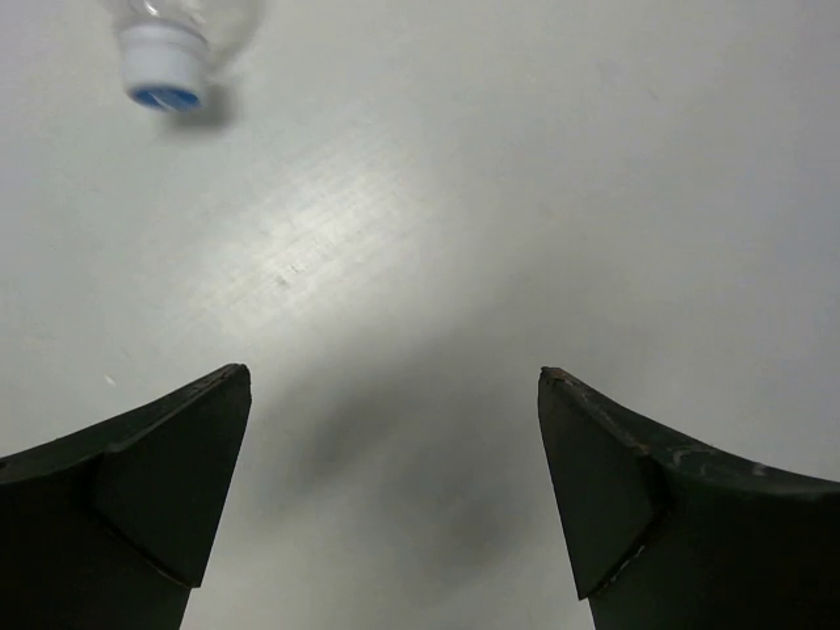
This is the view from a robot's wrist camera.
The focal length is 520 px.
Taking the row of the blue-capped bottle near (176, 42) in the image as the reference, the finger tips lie below it.
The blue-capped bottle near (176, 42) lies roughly 16.1 centimeters from the fingertips.
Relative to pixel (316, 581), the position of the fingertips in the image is higher.
